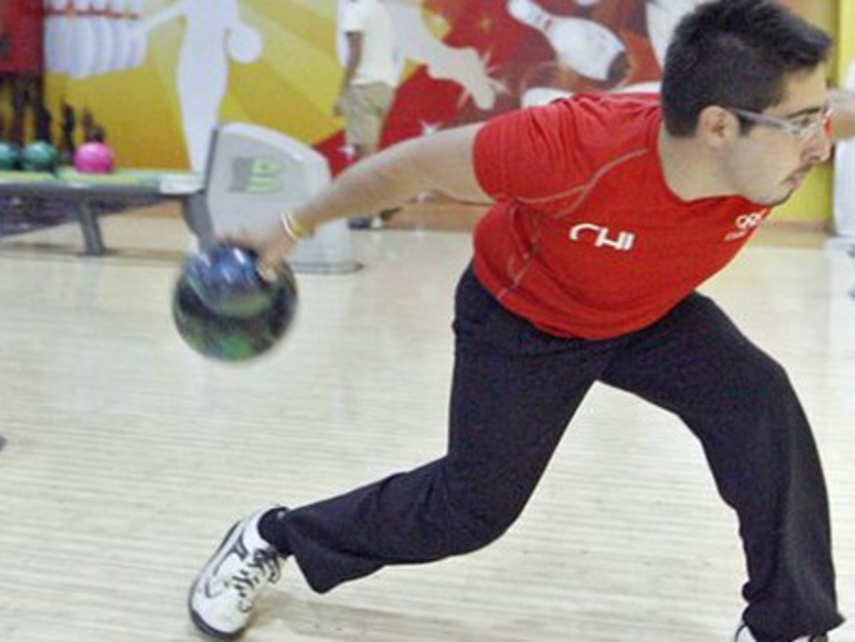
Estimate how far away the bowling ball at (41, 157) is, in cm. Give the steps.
Opposite edges: (20, 155), (58, 155)
Physical size ≈ 17.7 cm
Apparent size = 58 - 20 = 38 px
Focal length ≈ 1100 px
Depth = focal length · physical size / apparent size = 1100 · 17.7 / 38 = 512.4 cm
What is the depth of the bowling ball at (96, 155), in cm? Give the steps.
Opposite edges: (73, 157), (114, 157)
Physical size ≈ 20.1 cm
Apparent size = 114 - 73 = 41 px
Depth = focal length · physical size / apparent size = 1100 · 20.1 / 41 = 539.3 cm
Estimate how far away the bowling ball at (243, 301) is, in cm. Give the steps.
Opposite edges: (171, 301), (299, 301)
Physical size ≈ 19.9 cm
Apparent size = 299 - 171 = 128 px
Depth = focal length · physical size / apparent size = 1100 · 19.9 / 128 = 171.0 cm
